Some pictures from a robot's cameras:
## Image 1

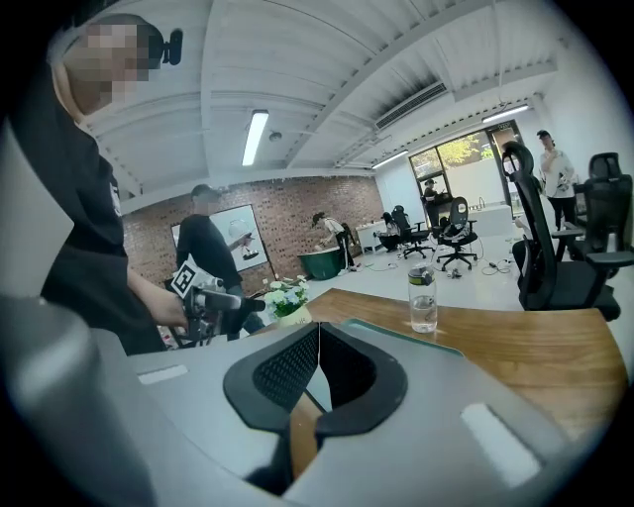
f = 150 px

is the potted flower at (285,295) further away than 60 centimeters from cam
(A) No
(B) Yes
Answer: A
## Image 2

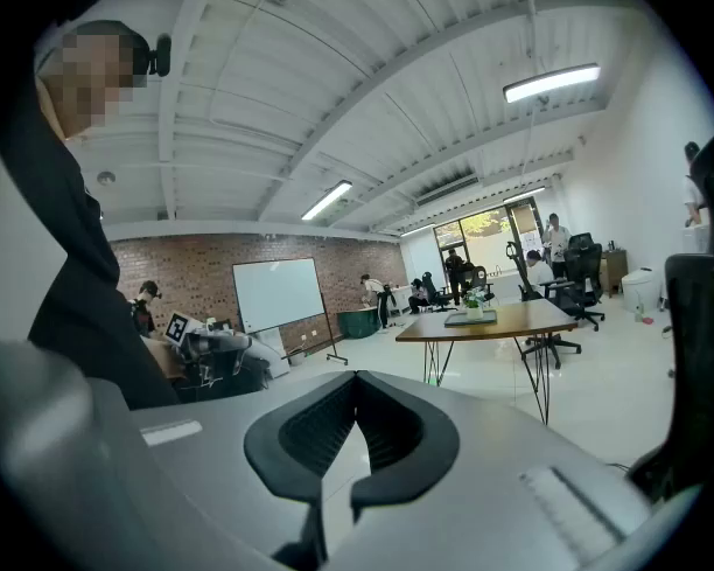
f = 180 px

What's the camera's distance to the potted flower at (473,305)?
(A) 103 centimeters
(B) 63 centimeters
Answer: A
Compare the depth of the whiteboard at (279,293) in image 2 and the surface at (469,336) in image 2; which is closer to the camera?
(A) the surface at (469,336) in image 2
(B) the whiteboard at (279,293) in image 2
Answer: A
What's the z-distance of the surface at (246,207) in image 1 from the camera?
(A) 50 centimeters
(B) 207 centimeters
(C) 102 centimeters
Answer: B
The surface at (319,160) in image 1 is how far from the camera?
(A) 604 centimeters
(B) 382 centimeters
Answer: B
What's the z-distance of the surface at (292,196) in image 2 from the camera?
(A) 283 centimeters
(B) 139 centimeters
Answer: A
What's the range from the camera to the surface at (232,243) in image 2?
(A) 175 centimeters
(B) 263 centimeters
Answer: B
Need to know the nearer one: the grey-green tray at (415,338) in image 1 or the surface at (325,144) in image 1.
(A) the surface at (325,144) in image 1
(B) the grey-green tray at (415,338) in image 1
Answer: B
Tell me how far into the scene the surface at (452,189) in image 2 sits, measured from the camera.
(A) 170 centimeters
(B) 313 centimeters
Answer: B
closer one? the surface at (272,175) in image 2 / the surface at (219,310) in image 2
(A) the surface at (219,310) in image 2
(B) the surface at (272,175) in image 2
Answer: B
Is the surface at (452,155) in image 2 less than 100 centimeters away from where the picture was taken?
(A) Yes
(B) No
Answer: B
